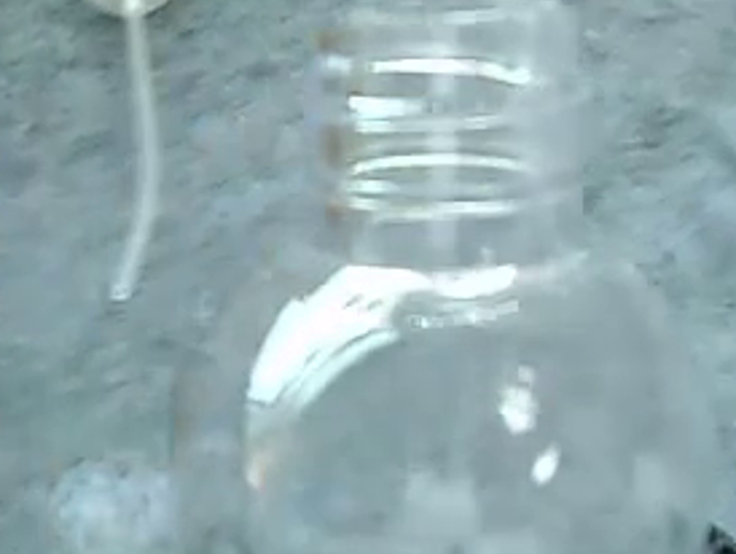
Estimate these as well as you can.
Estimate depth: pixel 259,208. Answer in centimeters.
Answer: 24.7cm.
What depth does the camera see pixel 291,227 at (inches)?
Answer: 9.5in.
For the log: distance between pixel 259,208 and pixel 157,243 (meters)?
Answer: 0.022m.
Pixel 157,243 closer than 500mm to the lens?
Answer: Yes.
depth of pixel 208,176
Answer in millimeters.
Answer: 255mm.
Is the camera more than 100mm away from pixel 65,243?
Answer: Yes.
